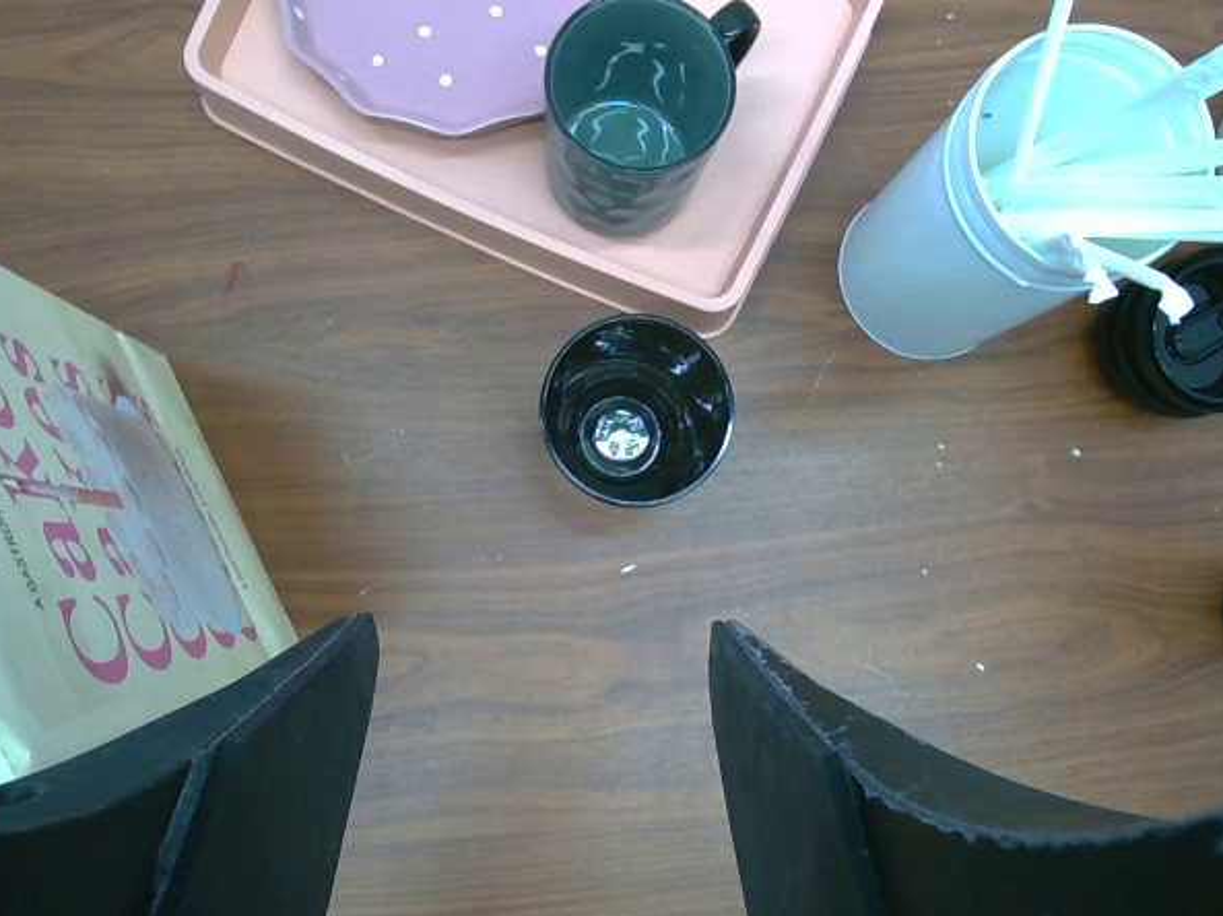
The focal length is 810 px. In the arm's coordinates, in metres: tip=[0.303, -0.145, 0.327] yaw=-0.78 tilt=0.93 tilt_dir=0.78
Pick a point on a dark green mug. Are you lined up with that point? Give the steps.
Dark green mug: pixel (642, 71)
Going straight down, the gripper lands at: (552, 591)
Gap right in the picture ≈ 0.045 m
Gap up in the picture ≈ 0.267 m
Picture right, in the arm's axes = (cos(yaw), sin(yaw)) = (cos(-0.78), sin(-0.78)) = (0.711, -0.703)
Picture up, in the arm's axes = (-sin(yaw), cos(yaw)) = (0.703, 0.711)
Move = gap right × picture right + gap up × picture up = 0.045 × (0.711, -0.703) + 0.267 × (0.703, 0.711) = (0.220, 0.158) m
New position = tip + move = (0.303, -0.145) + (0.220, 0.158) = (0.523, 0.013) m
Distance to move = √(0.220² + 0.158²) = 0.271 m
Lined up (within 0.02 m)? 0.271 ≥ 0.02, so no
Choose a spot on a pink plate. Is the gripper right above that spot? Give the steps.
Pink plate: pixel (444, 67)
Going straight down, the gripper lands at: (552, 591)
Gap right in the picture ≈ -0.062 m
Gap up in the picture ≈ 0.292 m
Picture right, in the arm's axes = (cos(yaw), sin(yaw)) = (cos(-0.78), sin(-0.78)) = (0.711, -0.703)
Picture up, in the arm's axes = (-sin(yaw), cos(yaw)) = (0.703, 0.711)
Move = gap right × picture right + gap up × picture up = -0.062 × (0.711, -0.703) + 0.292 × (0.703, 0.711) = (0.161, 0.251) m
New position = tip + move = (0.303, -0.145) + (0.161, 0.251) = (0.464, 0.106) m
Distance to move = √(0.161² + 0.251²) = 0.298 m
Lined up (within 0.02 m)? 0.298 ≥ 0.02, so no
